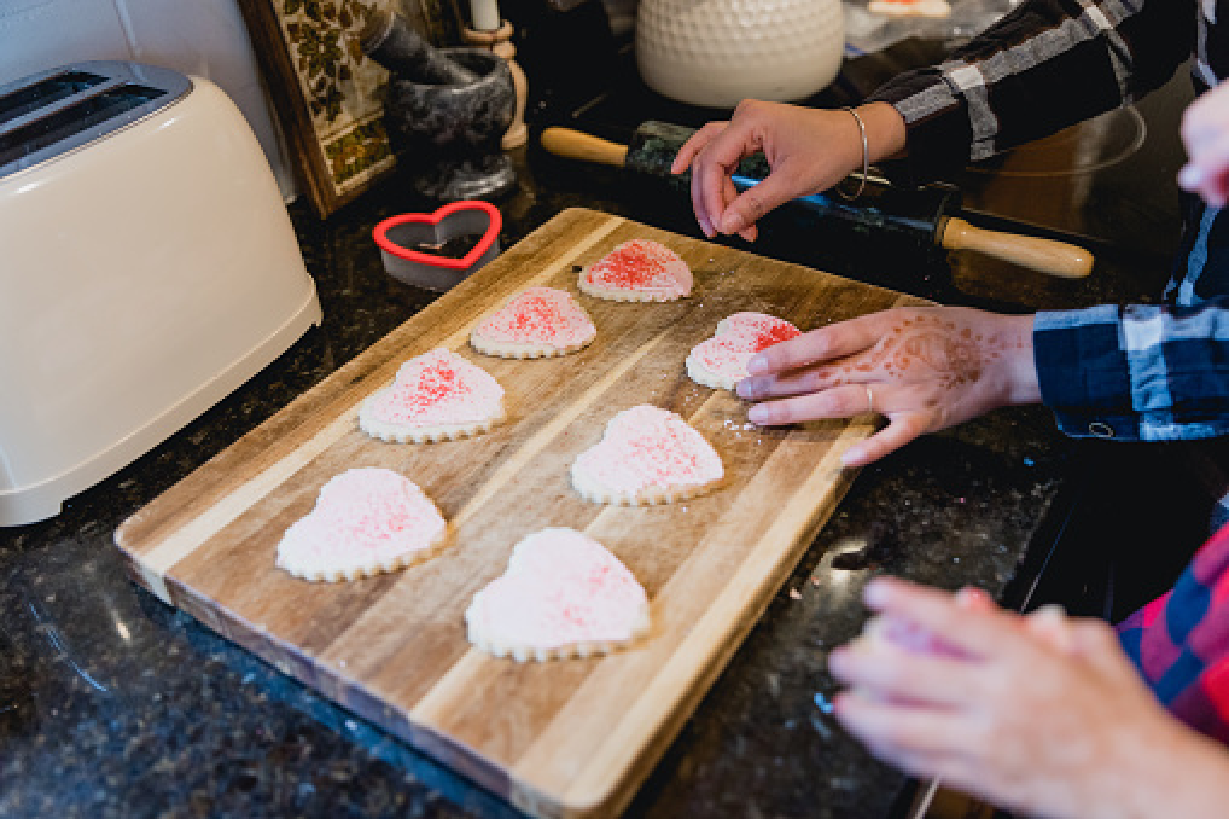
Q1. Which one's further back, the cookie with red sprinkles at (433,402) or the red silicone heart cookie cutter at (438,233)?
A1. The red silicone heart cookie cutter

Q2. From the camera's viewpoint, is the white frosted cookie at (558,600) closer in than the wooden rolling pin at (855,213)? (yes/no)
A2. Yes

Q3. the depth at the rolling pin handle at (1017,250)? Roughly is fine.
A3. Approx. 884 mm

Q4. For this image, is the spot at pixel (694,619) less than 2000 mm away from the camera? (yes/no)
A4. Yes

